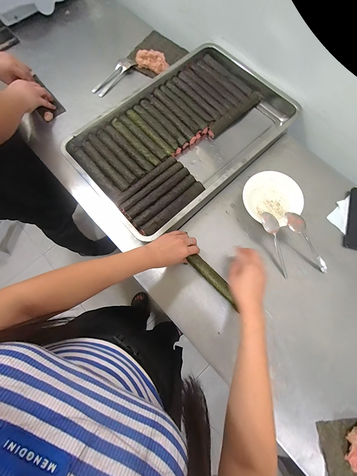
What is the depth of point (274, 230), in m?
0.489
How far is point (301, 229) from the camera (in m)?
0.495
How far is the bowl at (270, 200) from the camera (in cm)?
53.7
